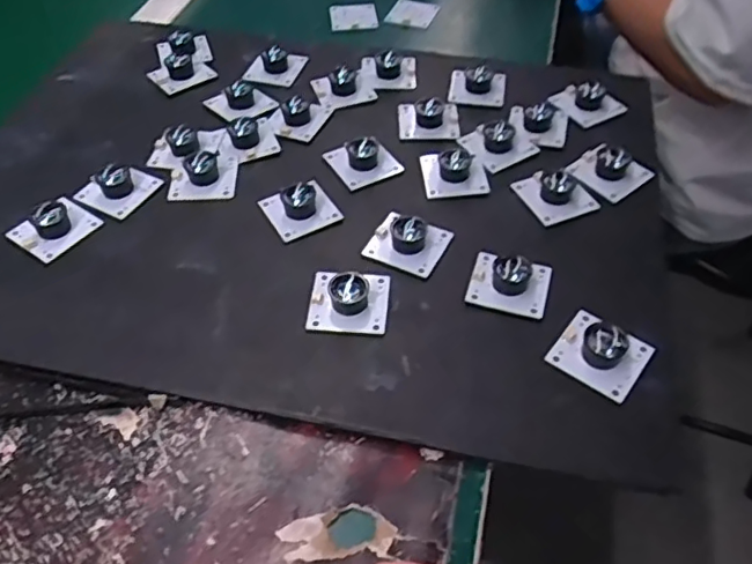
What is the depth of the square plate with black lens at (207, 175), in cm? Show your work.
Edge pixels: (171, 175), (237, 175)
True size ≈ 4.5 cm
Size in pixels = 237 - 171 = 66 px
Focal length ≈ 660 px
Depth = focal length * true size / size in pixels = 660 * 4.5 / 66 = 45.0 cm
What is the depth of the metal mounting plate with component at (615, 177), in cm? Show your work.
Edge pixels: (585, 151), (636, 191)
True size ≈ 4.4 cm
Size in pixels = sqrt((636 - 585)^2 + (191 - 151)^2) = 65 px
Depth = focal length * true size / size in pixels = 660 * 4.4 / 65 = 44.7 cm
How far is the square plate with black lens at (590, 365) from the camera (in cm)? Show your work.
Edge pixels: (562, 333), (639, 378)
True size ≈ 4.7 cm
Size in pixels = sqrt((639 - 562)^2 + (378 - 333)^2) = 89 px
Depth = focal length * true size / size in pixels = 660 * 4.7 / 89 = 34.9 cm
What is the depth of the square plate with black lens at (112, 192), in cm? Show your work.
Edge pixels: (73, 197), (163, 180)
True size ≈ 6.1 cm
Size in pixels = sqrt((163 - 73)^2 + (197 - 180)^2) = 92 px
Depth = focal length * true size / size in pixels = 660 * 6.1 / 92 = 43.8 cm
